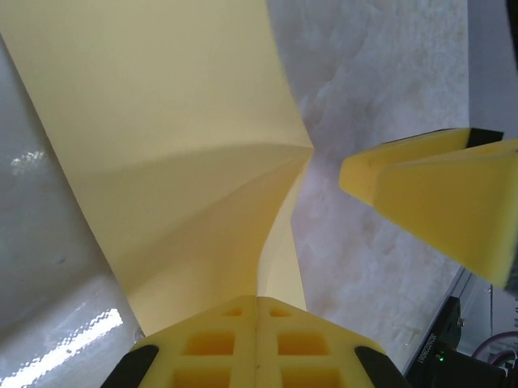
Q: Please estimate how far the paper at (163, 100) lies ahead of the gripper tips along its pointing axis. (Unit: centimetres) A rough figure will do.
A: 5 cm
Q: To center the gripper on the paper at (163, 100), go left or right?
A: left
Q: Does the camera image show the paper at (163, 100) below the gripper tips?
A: no
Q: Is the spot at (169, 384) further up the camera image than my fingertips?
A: no
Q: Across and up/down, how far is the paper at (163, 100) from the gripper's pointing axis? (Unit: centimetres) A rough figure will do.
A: 3 cm to the left, 5 cm up
